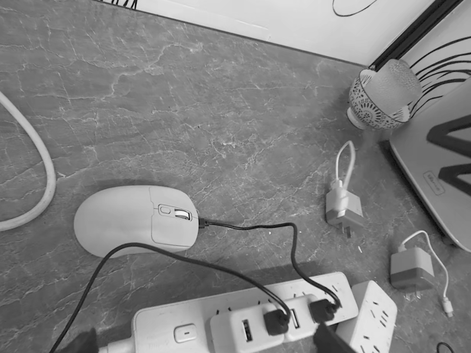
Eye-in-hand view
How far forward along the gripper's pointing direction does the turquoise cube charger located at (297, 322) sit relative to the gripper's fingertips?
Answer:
I'd say 7 cm.
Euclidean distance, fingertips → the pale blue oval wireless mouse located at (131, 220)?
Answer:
Around 14 cm, I'd say.
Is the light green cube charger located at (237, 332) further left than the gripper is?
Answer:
No.
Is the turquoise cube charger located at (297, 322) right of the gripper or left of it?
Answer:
That's right.
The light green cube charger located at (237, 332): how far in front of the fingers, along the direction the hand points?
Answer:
About 5 cm along the axis.
